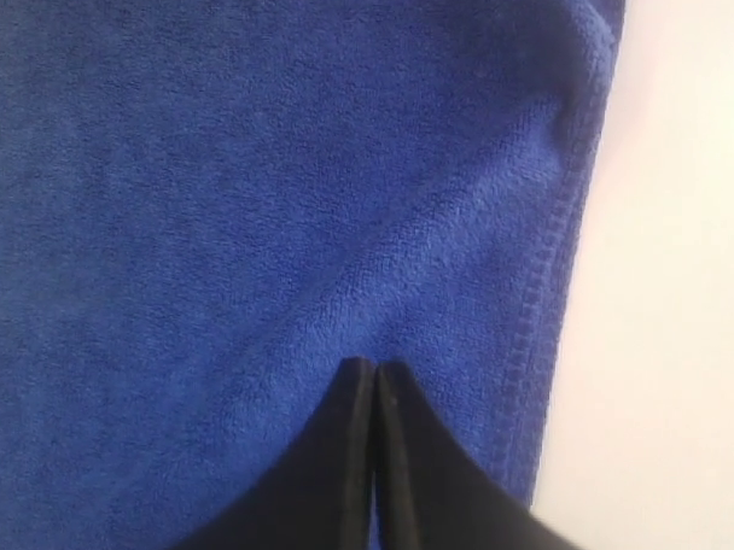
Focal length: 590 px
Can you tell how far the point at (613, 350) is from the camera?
0.180 m.
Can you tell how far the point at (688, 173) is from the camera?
0.182 m.
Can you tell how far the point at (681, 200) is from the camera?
0.182 m.
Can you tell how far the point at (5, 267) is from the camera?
0.219 m.
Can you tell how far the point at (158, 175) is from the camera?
0.214 m.
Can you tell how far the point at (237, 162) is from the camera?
0.208 m.
